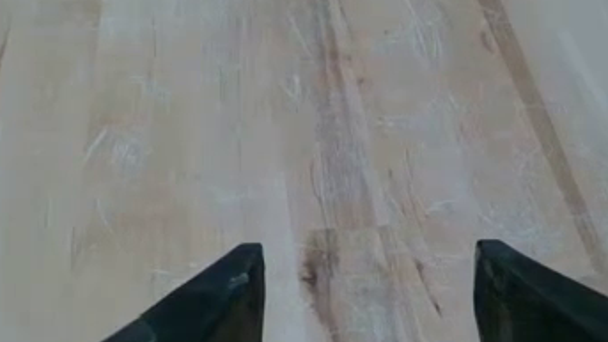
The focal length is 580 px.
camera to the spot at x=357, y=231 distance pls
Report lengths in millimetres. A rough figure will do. 252
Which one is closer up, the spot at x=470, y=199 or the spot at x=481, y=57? spot at x=470, y=199
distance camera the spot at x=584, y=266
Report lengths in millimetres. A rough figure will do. 254
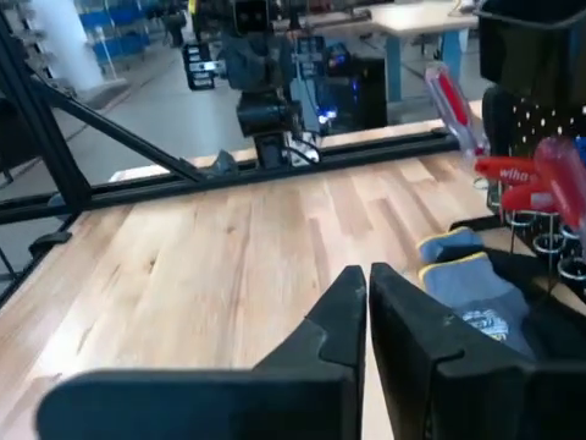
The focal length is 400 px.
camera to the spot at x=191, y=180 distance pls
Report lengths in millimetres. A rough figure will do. 771
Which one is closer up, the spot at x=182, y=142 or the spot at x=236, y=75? spot at x=236, y=75
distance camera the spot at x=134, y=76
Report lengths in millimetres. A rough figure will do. 4852
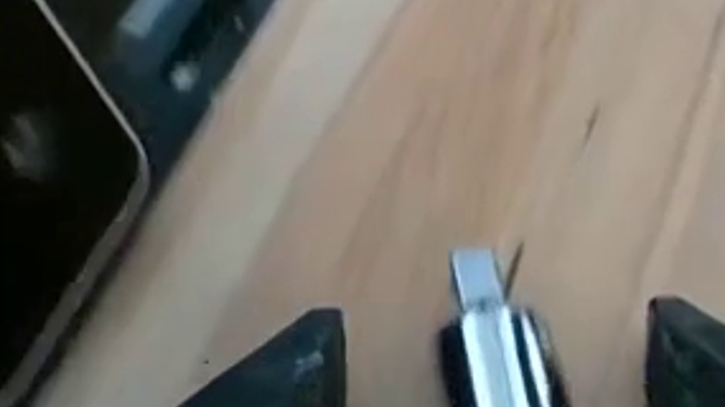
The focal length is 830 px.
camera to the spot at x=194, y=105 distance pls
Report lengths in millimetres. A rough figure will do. 144
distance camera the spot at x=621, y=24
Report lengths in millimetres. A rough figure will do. 144
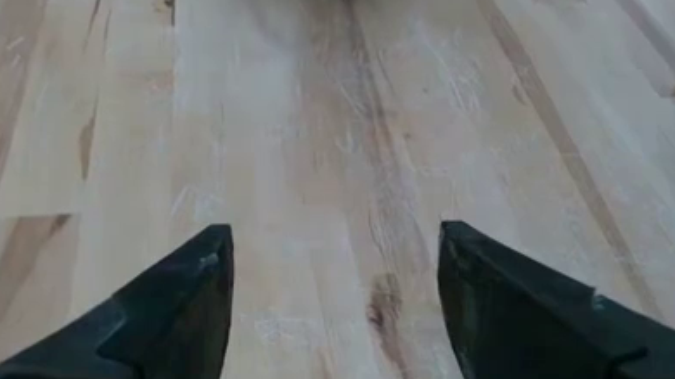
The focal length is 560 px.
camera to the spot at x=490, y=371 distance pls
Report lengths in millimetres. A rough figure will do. 90
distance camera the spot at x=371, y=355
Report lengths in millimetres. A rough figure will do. 252
